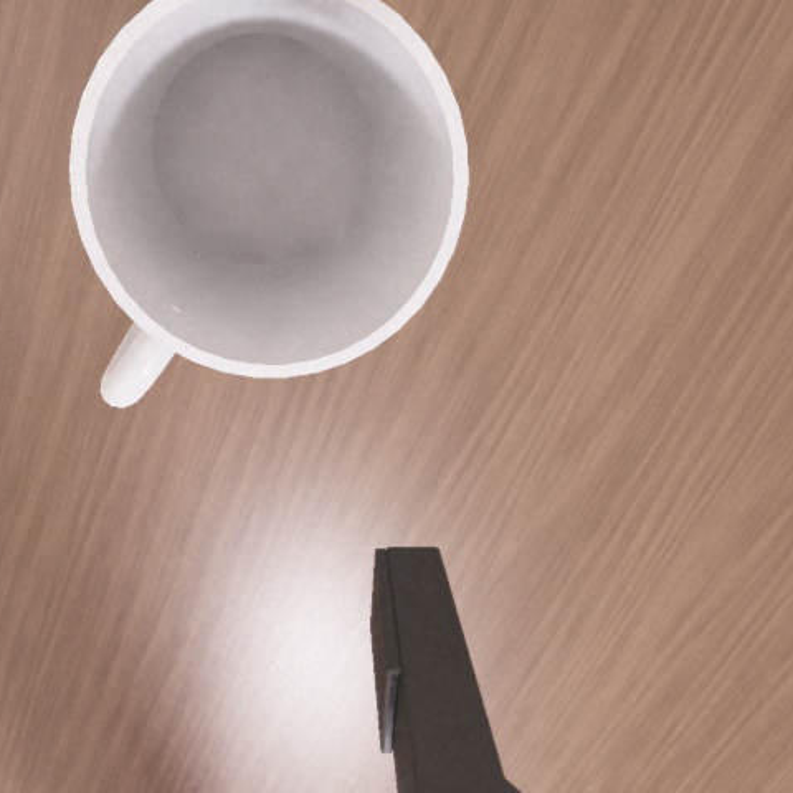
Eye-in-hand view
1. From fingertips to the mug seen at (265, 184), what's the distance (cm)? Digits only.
16.0
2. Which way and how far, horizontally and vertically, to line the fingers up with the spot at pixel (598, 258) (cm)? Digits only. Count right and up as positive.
(13.9, 0.1)
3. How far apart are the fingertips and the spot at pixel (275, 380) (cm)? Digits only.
15.6
